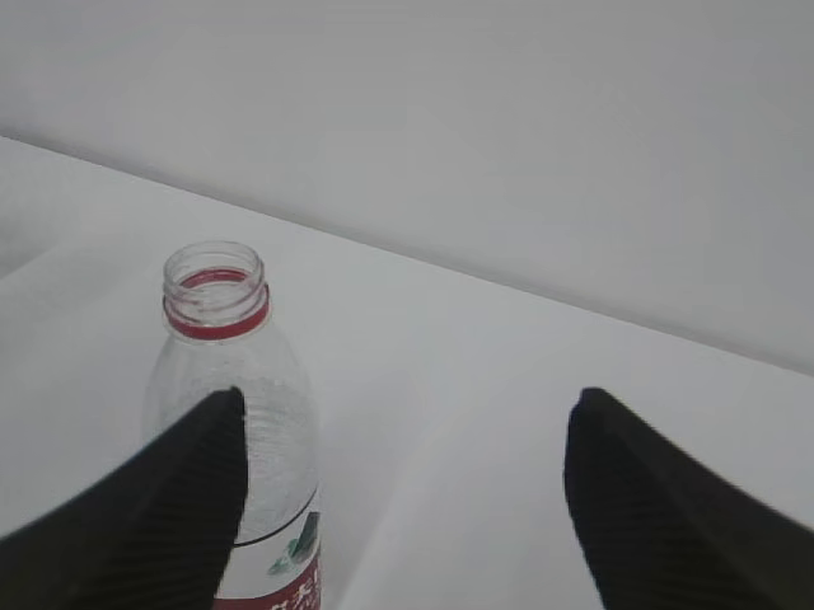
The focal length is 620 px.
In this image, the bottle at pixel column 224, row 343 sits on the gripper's left.
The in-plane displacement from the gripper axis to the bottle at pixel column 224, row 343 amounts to 5 centimeters to the left and 2 centimeters down.
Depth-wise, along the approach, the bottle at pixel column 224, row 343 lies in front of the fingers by 7 centimeters.
